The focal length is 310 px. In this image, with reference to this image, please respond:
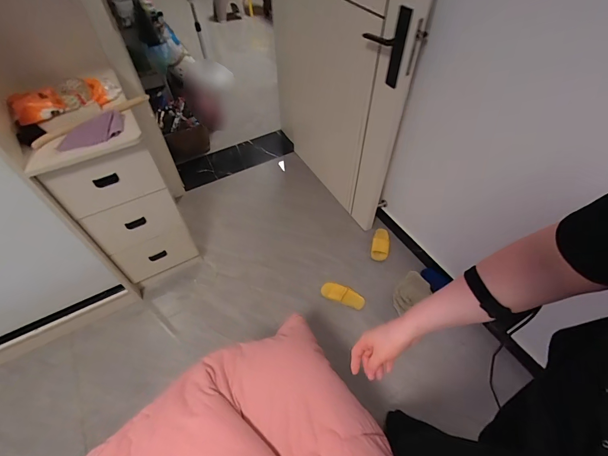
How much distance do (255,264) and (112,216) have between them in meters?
0.709

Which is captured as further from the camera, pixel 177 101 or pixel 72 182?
pixel 177 101

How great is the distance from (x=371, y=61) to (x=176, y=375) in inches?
57.97

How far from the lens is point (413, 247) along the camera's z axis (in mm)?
1616

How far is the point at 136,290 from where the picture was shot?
4.657ft

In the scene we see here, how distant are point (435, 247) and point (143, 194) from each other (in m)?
1.098

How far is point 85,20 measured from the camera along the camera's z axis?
1.067 meters

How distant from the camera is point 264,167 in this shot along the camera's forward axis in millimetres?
2111

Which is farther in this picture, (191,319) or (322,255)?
(322,255)

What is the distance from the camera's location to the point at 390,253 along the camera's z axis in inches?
64.36

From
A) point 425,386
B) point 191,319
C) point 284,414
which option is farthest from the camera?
point 191,319

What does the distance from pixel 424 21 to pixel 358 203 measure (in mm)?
992

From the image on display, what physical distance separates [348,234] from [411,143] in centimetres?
59.6

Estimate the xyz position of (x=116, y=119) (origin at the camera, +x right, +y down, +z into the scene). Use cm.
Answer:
(-56.6, -32.6, 93.8)

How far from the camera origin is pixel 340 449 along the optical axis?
67.7 centimetres

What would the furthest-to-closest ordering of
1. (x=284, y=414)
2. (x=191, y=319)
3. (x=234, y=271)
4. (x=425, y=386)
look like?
(x=234, y=271) > (x=191, y=319) > (x=425, y=386) > (x=284, y=414)

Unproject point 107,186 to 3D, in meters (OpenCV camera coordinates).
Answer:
(-0.655, -0.138, 1.038)

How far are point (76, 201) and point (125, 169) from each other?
19.2 centimetres

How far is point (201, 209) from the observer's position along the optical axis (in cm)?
187.4

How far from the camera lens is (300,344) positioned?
854 mm

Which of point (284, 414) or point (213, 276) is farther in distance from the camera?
point (213, 276)

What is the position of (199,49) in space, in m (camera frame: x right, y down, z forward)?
(-0.806, -1.368, 2.394)

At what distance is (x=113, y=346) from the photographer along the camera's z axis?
1.360 metres
